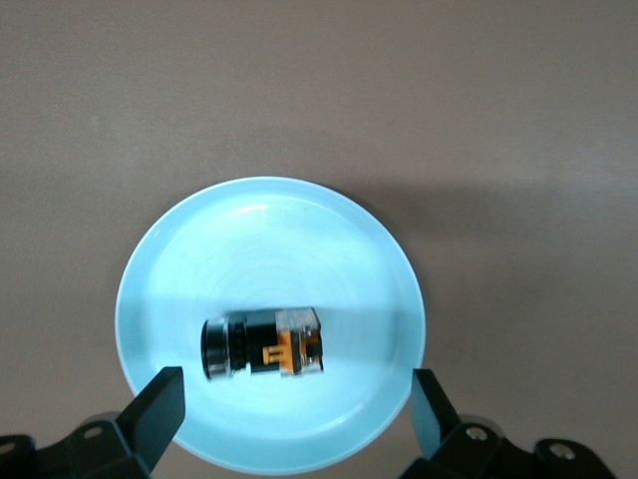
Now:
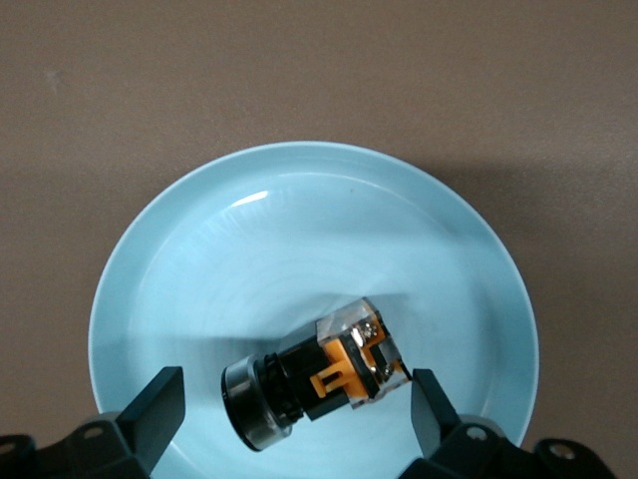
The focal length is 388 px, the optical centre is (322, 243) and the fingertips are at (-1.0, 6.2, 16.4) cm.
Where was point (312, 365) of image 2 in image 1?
[266, 340]
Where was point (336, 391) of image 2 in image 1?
[275, 363]
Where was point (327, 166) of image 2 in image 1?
[289, 192]
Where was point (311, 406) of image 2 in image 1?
[255, 364]
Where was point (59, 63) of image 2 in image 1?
[101, 111]
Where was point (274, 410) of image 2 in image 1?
[231, 359]
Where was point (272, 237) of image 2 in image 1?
[248, 239]
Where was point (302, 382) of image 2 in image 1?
[256, 348]
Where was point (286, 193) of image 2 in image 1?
[259, 209]
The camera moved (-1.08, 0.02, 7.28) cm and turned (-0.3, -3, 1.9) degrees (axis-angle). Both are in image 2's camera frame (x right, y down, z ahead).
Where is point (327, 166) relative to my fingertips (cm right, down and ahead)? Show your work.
In image 1: (289, 192)
Lens distortion: small
With the camera's turn undone = (289, 192) rotated by (0.3, 3, -1.9) degrees = (308, 191)
Shift in y = 191 - 166 = 25 px
Pixels from centre = 191 - 243 = -52 px
Depth = (focal length × move down - pixels from centre × move ahead) / shift = (388 × 0.02 - (-52) × 7.28) / 25 = (7.76 - (-378.56)) / 25 = 386.32 / 25 = 15.5 cm
Right of the camera = (x - centre x) × depth / focal length = (327 - 322) × 15.5 / 388 = 0.2 cm
Down from the camera = (y - centre y) × depth / focal length = (166 - 243) × 15.5 / 388 = -3.1 cm
From the fingertips = (right, down, depth) - fingertips = (0.2, -3.1, 15.5) - (-1.0, 6.2, 16.4) = (1.2, -9.3, -0.9) cm
Would the fingertips close on that exact spot? no
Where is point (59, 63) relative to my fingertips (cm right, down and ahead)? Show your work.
In image 1: (101, 111)
Lens distortion: small
With the camera's turn undone = (101, 111) rotated by (0.3, 3, -1.9) degrees = (123, 119)
Shift in x = 123 - 59 = 64 px
Pixels from centre = 123 - 322 = -199 px
Depth = (focal length × move right - pixels from centre × move ahead) / shift = (388 × (-1.08) - (-199) × 7.28) / 64 = (-419.04 - (-1448.72)) / 64 = 1029.68 / 64 = 16.1 cm
Right of the camera ≈ -11.0 cm
Down from the camera ≈ -7.6 cm
From the fingertips = (right, down, depth) - fingertips = (-11.0, -7.6, 16.1) - (-1.0, 6.2, 16.4) = (-10.0, -13.8, -0.3) cm
Would the fingertips close on that exact spot? no
